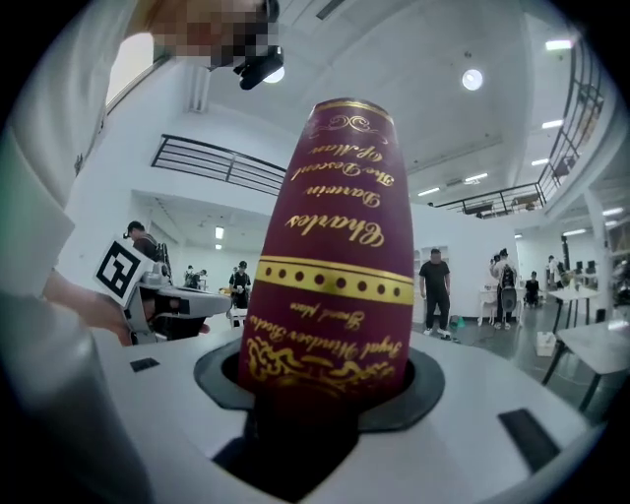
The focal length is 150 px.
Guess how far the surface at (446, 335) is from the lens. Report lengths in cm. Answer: 223
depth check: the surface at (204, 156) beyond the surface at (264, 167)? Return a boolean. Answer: false
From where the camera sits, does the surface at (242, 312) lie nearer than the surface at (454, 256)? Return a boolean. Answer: true
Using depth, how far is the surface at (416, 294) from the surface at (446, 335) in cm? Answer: 119
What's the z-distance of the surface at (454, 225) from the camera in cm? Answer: 296
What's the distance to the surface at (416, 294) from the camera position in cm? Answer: 323
